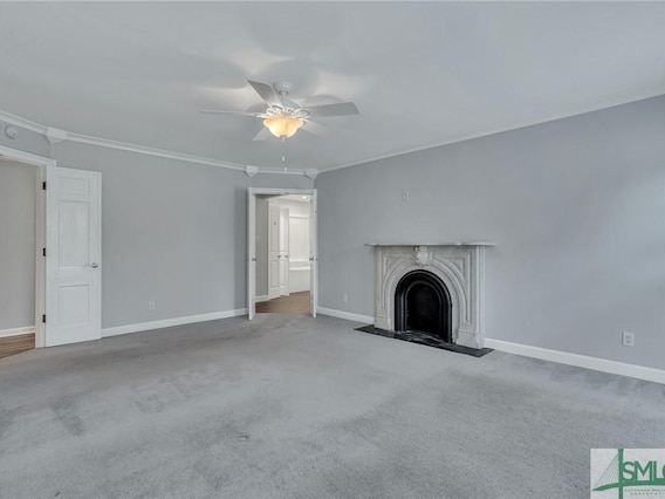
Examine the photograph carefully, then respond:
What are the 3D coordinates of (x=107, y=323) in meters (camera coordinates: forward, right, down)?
(4.58, -2.89, 0.95)

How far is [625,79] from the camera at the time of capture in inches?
111

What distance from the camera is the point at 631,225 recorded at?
10.4 ft

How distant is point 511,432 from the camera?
223 cm

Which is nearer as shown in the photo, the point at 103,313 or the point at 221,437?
the point at 221,437

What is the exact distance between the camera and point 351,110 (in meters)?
2.79

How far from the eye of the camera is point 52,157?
164 inches

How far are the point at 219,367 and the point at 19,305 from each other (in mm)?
3494

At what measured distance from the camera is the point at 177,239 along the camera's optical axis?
5.18m

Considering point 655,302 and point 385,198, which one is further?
point 385,198

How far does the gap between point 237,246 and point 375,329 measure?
2616mm

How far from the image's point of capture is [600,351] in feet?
11.0

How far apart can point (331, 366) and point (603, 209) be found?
2.99 m

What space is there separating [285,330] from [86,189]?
9.95 feet

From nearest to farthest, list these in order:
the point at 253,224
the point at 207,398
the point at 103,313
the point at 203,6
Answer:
the point at 203,6 < the point at 207,398 < the point at 103,313 < the point at 253,224

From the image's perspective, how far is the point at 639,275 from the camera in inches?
124

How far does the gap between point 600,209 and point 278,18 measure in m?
3.28

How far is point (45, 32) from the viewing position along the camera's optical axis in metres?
2.23

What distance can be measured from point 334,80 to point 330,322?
3.58m

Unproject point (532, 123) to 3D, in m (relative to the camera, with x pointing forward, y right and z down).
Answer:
(3.74, 2.12, -1.34)

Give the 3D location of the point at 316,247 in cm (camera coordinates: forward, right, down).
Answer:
(601, -27, -3)

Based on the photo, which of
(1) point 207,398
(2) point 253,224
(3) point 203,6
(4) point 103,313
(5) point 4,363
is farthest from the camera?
(2) point 253,224

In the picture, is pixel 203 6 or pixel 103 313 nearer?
pixel 203 6
